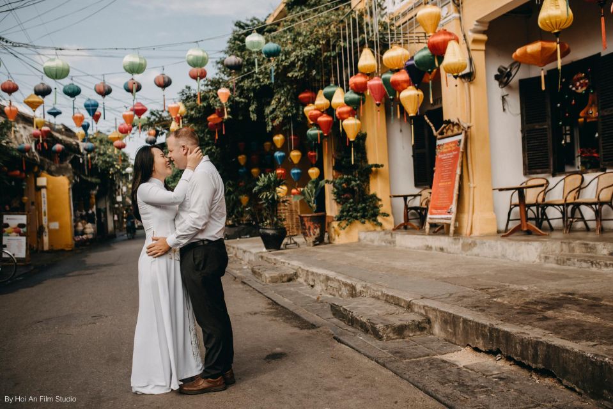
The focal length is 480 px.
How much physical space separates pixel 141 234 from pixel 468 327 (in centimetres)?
3875

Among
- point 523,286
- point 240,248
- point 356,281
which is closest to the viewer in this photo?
point 523,286

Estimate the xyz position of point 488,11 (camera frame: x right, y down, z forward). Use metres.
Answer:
(3.23, -3.43, 8.49)

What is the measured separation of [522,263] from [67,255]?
16.2 metres

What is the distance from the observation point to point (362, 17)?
38.0ft

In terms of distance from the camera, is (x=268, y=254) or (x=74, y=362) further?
(x=268, y=254)

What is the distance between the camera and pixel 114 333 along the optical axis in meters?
5.27

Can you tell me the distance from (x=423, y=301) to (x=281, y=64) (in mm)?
8850

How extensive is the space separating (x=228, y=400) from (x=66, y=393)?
125 cm

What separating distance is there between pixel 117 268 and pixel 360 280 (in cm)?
780

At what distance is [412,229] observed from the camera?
11.5 metres

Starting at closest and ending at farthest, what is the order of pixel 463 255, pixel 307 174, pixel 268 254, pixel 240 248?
pixel 463 255 → pixel 268 254 → pixel 240 248 → pixel 307 174

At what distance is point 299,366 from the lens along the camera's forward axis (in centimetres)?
399

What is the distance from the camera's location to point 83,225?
78.4 feet

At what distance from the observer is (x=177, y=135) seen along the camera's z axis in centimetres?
364

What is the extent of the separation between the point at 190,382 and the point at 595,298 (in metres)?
3.73

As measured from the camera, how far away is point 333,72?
489 inches

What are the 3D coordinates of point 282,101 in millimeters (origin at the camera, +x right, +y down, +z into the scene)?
(-662, -2814, 13023)

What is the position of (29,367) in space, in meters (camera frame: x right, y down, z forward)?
(-2.43, 1.43, 4.19)

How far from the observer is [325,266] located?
27.0 ft

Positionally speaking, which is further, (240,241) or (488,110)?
(240,241)

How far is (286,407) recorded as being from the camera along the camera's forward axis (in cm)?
316

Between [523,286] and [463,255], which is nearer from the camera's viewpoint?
[523,286]
